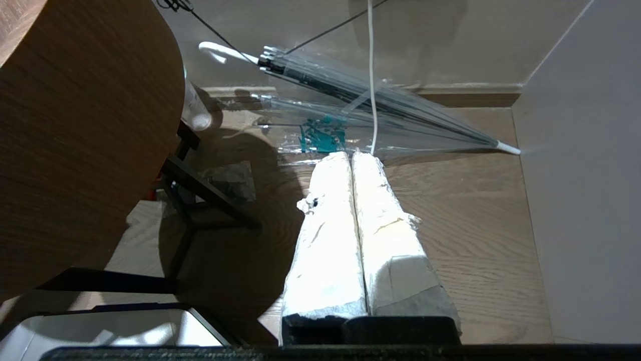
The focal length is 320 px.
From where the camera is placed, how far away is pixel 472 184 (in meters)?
0.732

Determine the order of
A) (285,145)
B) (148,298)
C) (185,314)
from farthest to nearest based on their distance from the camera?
1. (285,145)
2. (148,298)
3. (185,314)

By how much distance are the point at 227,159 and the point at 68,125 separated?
23.10 inches

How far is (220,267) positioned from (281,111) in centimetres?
36.4

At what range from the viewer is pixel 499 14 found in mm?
550

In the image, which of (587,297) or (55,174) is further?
(587,297)

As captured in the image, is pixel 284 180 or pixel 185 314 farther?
pixel 284 180

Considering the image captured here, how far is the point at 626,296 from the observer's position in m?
0.447

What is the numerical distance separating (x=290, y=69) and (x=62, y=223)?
0.462 m

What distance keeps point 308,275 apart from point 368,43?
626 mm

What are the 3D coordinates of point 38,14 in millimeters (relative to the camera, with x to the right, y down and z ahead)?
(-166, -99, 184)

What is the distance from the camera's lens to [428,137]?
71.2 centimetres

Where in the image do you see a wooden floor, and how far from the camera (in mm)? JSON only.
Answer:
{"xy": [475, 226], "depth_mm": 703}

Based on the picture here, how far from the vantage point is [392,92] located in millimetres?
652

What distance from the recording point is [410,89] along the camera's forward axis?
2.489 feet

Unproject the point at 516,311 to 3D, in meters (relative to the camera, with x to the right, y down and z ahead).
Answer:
(0.394, 0.259, 0.644)

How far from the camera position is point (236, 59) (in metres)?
0.668

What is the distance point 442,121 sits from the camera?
69.0 centimetres
